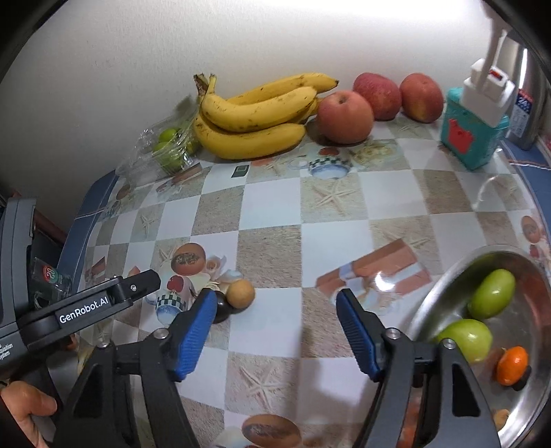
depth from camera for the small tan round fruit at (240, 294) 6.8 inches
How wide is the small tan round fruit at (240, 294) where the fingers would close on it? 1.0 inches
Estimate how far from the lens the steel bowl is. 4.8 inches
